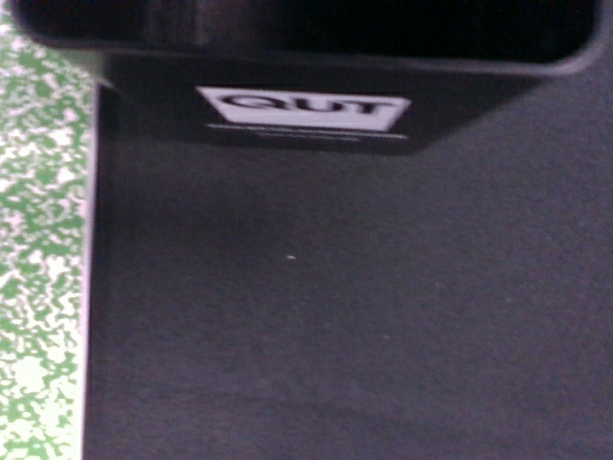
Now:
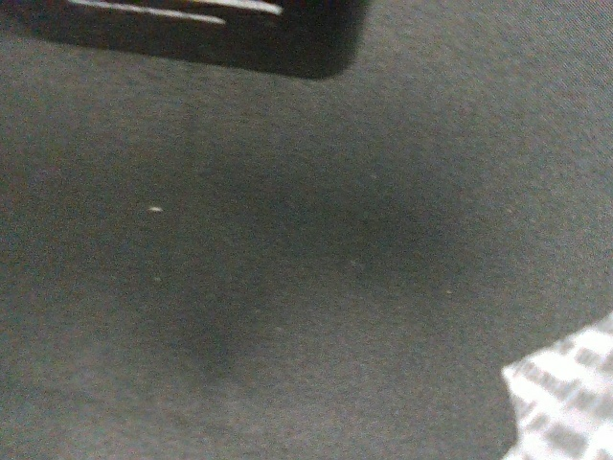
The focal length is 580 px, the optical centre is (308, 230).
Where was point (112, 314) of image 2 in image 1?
[264, 336]
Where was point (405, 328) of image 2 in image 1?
[480, 332]
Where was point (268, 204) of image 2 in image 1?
[373, 248]
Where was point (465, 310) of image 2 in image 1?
[523, 317]
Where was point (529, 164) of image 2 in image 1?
[563, 206]
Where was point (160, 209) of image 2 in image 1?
[294, 257]
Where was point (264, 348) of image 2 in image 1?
[377, 354]
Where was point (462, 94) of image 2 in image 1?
[510, 158]
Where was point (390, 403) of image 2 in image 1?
[472, 388]
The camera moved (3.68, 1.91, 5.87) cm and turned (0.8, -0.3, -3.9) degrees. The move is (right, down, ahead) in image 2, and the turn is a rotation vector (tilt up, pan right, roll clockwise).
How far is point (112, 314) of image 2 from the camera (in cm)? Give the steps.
Match in image 1: (264, 336)
Lens distortion: small
Corrected for the turn = (264, 336) rotated by (-0.8, 0.3, 3.9) degrees = (260, 341)
Shift in x = 260 - 112 = 148 px
Pixels from centre = 260 - 308 = -48 px
Depth = (focal length * move right - pixels from centre * move ahead) / shift = (580 * 3.68 - (-48) * 5.87) / 148 = (2134.4 - (-281.76)) / 148 = 2416.16 / 148 = 16.3 cm
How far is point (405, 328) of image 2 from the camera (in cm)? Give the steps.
Match in image 1: (480, 332)
Lens distortion: small
Corrected for the turn = (480, 332) rotated by (-0.8, 0.3, 3.9) degrees = (476, 352)
Shift in x = 476 - 405 = 71 px
Pixels from centre = 476 - 308 = 168 px
Depth = (focal length * move right - pixels from centre * move ahead) / shift = (580 * 3.68 - 168 * 5.87) / 71 = (2134.4 - 986.16) / 71 = 1148.24 / 71 = 16.2 cm
